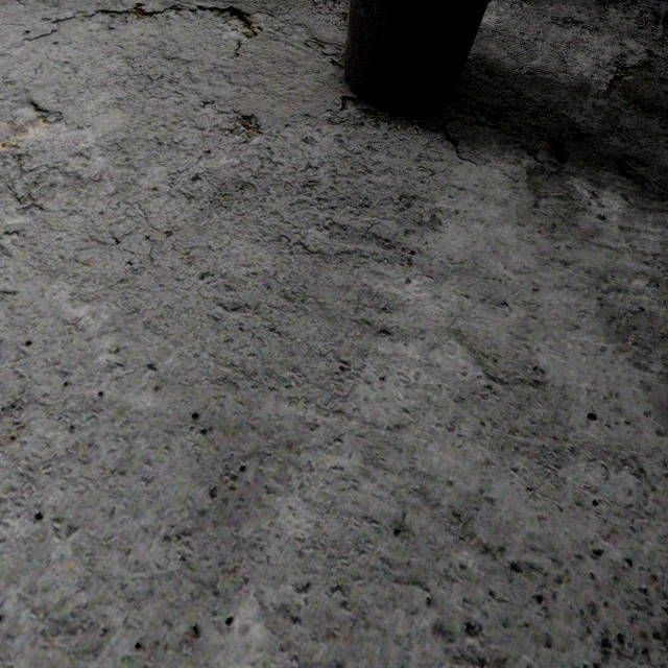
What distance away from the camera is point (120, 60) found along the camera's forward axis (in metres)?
1.64

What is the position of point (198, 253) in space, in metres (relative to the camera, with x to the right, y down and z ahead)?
(-0.51, -0.31, 1.26)

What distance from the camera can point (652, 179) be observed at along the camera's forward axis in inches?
61.9

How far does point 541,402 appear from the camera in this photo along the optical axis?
1.13m

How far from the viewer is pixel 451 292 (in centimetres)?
127

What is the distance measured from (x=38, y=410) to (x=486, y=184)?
1882mm

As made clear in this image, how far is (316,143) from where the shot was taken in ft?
4.98

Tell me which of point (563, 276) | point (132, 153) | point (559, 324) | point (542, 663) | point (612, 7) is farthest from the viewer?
point (612, 7)

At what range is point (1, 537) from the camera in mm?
893

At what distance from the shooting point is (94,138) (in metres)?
1.44

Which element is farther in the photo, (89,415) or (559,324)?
(559,324)

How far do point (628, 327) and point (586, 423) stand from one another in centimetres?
45

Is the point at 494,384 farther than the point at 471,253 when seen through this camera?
No

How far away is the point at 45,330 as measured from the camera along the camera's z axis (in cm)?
111

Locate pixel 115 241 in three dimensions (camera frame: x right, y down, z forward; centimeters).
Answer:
(-82, -35, 126)

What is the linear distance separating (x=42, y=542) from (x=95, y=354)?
530 millimetres

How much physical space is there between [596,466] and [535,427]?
21cm

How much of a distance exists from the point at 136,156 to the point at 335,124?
891mm

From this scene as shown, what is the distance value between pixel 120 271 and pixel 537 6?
2868 millimetres

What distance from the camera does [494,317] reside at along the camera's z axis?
1.24 metres

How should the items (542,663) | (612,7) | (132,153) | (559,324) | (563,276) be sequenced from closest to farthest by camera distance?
(542,663)
(559,324)
(563,276)
(132,153)
(612,7)

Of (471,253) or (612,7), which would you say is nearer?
(471,253)

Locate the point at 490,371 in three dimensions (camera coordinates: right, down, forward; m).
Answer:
(0.54, 0.13, 1.16)
